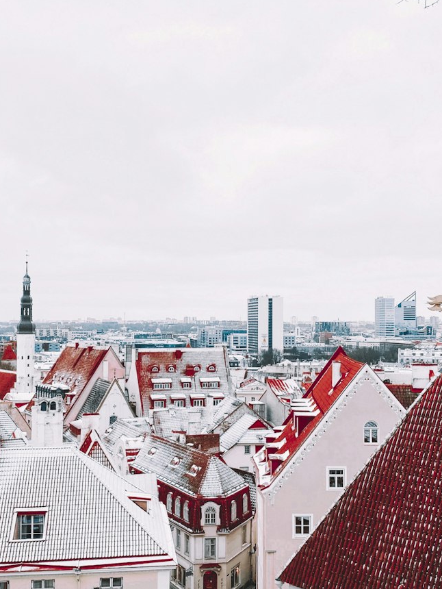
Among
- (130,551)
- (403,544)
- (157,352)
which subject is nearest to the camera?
(403,544)

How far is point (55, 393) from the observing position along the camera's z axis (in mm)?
35301

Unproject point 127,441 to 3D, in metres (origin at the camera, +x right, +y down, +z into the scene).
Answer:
(-6.76, 10.68, 50.41)

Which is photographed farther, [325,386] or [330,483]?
[325,386]

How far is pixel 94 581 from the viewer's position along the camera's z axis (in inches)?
927

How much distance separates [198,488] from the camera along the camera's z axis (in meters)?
40.7

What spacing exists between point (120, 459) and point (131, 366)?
3591 centimetres

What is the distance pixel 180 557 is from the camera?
4156 cm

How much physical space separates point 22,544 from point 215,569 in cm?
1856

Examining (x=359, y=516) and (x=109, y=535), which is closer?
(x=359, y=516)

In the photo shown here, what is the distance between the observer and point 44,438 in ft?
111

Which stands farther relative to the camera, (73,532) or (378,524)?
(73,532)

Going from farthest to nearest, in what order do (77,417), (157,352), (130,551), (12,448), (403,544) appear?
(157,352)
(77,417)
(12,448)
(130,551)
(403,544)

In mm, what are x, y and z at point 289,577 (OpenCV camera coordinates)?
(1693, 6963, 17018)

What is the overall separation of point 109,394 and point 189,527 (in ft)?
96.0

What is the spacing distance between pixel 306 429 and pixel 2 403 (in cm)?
3816

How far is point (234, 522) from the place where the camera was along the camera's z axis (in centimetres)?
4061

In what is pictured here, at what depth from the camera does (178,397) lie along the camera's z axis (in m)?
73.2

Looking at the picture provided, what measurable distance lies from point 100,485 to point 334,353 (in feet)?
48.7

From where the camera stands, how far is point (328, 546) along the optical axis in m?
16.8

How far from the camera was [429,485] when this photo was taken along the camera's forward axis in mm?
15669

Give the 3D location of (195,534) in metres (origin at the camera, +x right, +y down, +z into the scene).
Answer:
(-1.47, 13.78, 39.72)

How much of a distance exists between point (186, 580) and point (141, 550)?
61.1 feet
